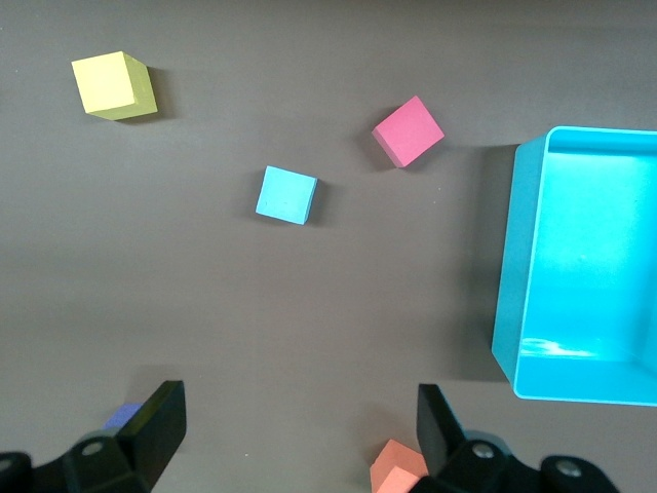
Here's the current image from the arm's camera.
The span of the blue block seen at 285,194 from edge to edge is 6 cm.
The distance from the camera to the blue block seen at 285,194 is 49 cm.
